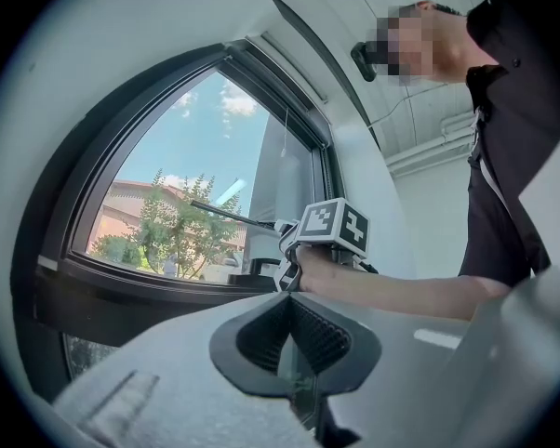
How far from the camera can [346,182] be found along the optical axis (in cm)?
65.1

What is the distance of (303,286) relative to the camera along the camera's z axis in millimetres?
205

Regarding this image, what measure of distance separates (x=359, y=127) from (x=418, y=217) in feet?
5.472

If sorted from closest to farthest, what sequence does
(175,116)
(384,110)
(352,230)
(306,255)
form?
(352,230) < (306,255) < (175,116) < (384,110)

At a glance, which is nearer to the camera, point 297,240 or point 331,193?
point 297,240

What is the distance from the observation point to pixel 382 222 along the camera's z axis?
0.477 metres

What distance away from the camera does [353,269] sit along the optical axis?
0.175m

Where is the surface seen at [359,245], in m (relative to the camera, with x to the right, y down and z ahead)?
(0.105, 0.029, 0.168)

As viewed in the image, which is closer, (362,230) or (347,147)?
(362,230)

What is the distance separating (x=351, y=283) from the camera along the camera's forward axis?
6.19 inches

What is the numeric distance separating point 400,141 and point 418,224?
1.255m

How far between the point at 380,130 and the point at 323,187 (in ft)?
4.982

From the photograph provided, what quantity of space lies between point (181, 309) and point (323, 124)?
1.198 m

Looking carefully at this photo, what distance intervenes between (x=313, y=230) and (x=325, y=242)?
0.026 meters

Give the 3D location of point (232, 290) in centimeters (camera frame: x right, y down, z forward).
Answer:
(-8.3, 11.4, 22.3)

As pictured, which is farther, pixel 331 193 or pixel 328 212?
pixel 331 193

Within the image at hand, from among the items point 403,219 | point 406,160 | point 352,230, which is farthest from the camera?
point 406,160

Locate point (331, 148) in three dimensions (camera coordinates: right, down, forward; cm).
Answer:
(30.5, -45.7, 74.8)

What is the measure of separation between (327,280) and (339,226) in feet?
0.247

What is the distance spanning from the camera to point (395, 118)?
120.7cm

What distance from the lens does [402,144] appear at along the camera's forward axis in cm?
153.0

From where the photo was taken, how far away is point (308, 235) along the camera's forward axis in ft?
0.621

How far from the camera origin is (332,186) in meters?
0.640
